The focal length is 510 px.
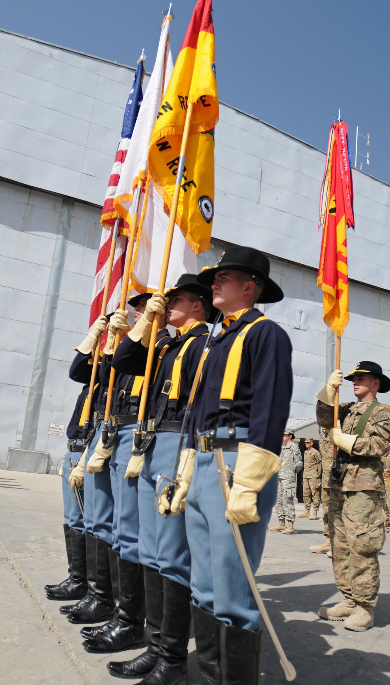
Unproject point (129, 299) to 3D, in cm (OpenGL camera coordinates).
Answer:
(-53, 35, -411)

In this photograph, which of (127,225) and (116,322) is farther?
(127,225)

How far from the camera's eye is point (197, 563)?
7.30ft

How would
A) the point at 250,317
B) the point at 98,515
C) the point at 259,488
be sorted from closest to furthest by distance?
1. the point at 259,488
2. the point at 250,317
3. the point at 98,515

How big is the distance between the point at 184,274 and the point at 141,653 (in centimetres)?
246

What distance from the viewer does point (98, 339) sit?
433 cm

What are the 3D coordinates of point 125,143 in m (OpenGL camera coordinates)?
(-0.75, 2.14, -5.48)

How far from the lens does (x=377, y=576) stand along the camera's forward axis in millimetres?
3840

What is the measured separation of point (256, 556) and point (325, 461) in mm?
7024

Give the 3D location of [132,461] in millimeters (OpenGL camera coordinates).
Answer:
(-364, -692, -2953)

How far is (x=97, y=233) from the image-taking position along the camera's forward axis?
15.6 m

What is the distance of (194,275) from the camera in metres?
3.48

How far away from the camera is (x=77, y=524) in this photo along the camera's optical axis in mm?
4027

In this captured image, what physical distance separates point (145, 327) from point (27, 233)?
1281 centimetres

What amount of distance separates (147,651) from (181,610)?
34 centimetres

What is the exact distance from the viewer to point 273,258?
17891 millimetres

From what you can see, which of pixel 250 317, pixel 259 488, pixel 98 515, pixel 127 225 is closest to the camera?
pixel 259 488

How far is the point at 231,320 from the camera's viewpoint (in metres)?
2.59

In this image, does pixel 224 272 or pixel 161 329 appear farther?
pixel 161 329

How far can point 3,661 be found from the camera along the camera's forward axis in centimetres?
250

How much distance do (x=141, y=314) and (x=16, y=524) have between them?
362 cm

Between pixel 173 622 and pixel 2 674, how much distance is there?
32.2 inches

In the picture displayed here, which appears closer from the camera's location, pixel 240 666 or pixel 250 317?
pixel 240 666
